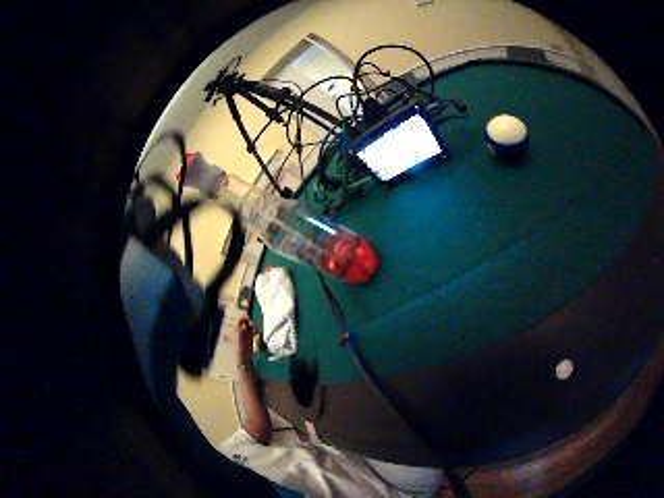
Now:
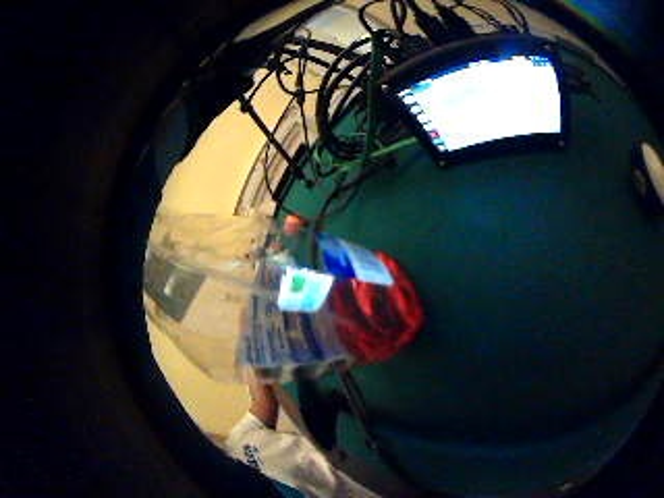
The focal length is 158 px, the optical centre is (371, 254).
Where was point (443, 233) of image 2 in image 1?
[387, 220]
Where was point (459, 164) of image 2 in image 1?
[396, 186]
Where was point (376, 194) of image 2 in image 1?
[353, 211]
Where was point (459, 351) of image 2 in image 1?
[402, 271]
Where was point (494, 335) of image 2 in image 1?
[417, 255]
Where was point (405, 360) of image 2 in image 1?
[374, 293]
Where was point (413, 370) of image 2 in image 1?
[380, 297]
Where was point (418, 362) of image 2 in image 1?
[381, 290]
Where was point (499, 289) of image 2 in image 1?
[414, 234]
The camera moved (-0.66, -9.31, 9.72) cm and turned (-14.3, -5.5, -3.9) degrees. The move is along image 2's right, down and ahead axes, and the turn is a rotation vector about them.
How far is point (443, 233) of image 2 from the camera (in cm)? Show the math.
Match in image 1: (387, 220)
Lens distortion: small
Without the rotation = (387, 220) rotated by (14.3, 5.5, 3.9) degrees = (409, 176)
Disparity in y = 176 - 233 = -57 px
Pixels from centre = 176 - 254 = -78 px
Depth = (focal length × move down - pixels from centre × move ahead) / disparity = (158 × (-9.31) - (-78) × 9.72) / (-57) = (-1470.98 - (-758.16)) / (-57) = -712.82 / (-57) = 12.5 cm
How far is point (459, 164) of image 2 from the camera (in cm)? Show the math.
Match in image 1: (396, 186)
Lens distortion: too large to triangulate
Depth by eye ≈ 12.3 cm
